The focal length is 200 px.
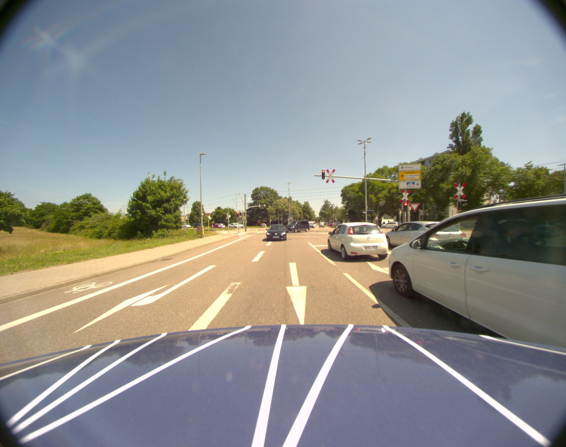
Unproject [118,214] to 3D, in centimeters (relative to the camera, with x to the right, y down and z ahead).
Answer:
(-4075, -281, 4876)

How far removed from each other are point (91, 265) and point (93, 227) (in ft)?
153

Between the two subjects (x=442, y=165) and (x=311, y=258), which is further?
(x=442, y=165)

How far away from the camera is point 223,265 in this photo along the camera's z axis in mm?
8297

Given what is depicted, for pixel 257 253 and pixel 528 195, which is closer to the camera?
pixel 257 253

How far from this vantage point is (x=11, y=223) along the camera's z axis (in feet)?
62.4

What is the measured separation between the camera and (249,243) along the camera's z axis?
1692 cm

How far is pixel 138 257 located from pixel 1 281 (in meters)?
4.47

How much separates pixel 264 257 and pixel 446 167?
47.8 metres

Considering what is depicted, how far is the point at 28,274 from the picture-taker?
6.74 m

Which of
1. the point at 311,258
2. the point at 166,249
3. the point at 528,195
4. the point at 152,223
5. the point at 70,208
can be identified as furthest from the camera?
the point at 70,208

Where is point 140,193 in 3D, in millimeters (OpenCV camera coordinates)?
(-22890, -5164, 31613)

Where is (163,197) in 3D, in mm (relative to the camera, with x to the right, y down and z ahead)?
(-18900, -4337, 31030)

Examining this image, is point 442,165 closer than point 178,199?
No

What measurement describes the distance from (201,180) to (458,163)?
52.6 metres

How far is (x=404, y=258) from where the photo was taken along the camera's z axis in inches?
148

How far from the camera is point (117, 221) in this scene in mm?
38870

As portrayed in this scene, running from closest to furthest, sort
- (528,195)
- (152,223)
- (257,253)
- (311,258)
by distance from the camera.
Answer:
(311,258)
(257,253)
(152,223)
(528,195)

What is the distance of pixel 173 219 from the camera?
30367mm

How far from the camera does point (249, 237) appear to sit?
2367 centimetres

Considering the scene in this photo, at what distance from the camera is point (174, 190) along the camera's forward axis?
31.7 m

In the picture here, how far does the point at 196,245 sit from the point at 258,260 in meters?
8.19

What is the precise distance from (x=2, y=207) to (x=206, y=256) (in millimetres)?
22461
